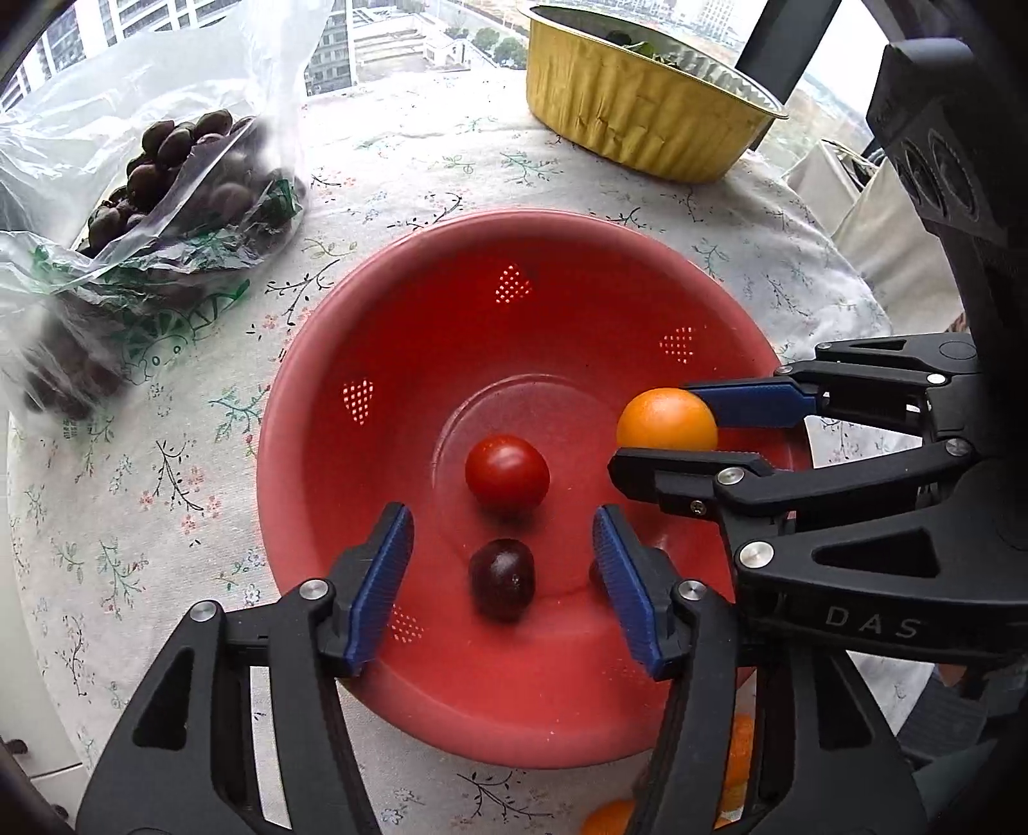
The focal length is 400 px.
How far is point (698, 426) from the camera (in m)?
0.122
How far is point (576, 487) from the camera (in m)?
0.164
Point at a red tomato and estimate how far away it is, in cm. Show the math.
Location: (505, 471)
Endpoints: (465, 474), (549, 474)
Span in the image = 549 - 465 = 84 px
True span ≈ 3.1 cm
Distance = focal length × true span / span in the image = 400 × 3.1 / 84 = 14.8 cm
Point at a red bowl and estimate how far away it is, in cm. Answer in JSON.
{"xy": [526, 323], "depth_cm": 17.1}
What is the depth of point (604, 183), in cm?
24.2
